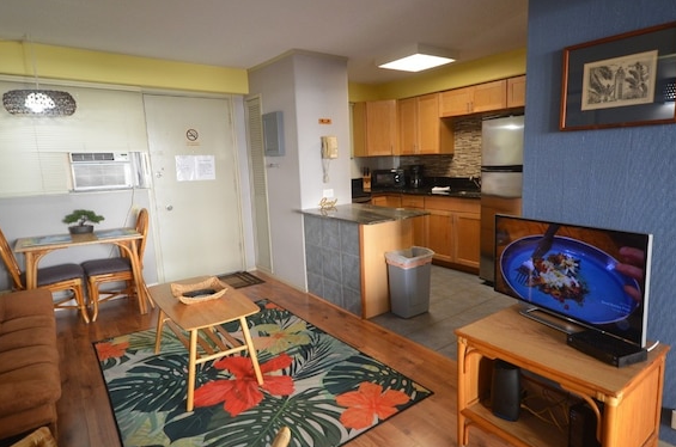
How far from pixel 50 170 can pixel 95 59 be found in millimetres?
1135

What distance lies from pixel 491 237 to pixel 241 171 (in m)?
3.03

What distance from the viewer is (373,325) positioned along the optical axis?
3208mm

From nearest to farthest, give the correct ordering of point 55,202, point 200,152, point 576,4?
point 576,4
point 55,202
point 200,152

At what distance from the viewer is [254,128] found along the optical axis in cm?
451

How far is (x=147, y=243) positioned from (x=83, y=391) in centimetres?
204

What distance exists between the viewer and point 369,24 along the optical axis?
299 centimetres

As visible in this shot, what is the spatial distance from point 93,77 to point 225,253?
7.65 feet

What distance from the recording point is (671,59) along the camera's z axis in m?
1.54

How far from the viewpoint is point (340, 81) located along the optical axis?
3969 millimetres

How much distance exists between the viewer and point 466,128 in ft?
15.9

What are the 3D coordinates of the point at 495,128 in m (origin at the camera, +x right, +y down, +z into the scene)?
(1.63, -0.99, 3.89)

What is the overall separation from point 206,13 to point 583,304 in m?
2.92

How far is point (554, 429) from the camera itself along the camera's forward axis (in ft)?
5.48

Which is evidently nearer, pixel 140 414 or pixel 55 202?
pixel 140 414

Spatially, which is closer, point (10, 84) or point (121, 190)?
point (10, 84)

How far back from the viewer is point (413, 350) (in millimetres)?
2773

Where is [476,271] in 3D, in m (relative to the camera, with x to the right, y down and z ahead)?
(1.59, 0.55, 4.36)

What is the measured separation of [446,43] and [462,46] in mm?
218

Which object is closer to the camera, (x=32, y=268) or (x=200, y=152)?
(x=32, y=268)

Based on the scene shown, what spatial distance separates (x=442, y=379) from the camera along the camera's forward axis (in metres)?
2.41

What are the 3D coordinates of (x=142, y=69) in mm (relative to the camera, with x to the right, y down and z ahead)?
(-1970, -1556, 3782)

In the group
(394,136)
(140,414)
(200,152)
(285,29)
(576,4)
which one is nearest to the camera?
(576,4)
